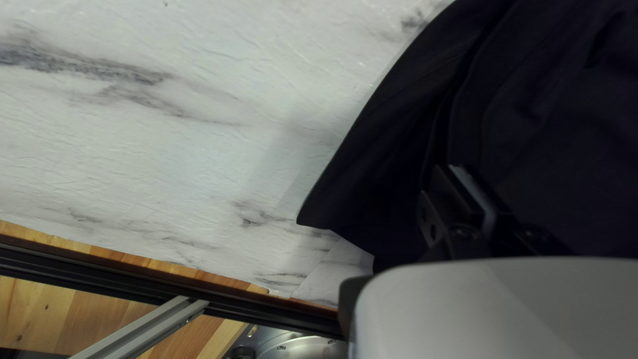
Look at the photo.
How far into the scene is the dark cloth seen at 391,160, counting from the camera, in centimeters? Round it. Maybe 24cm.
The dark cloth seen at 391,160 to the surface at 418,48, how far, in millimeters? They're about 72mm apart.
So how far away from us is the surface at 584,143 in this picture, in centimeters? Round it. Maybe 26cm.
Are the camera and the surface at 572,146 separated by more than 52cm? no
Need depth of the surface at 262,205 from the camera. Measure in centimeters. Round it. I'd estimate 26cm.
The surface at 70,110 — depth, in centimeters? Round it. The depth is 20cm.
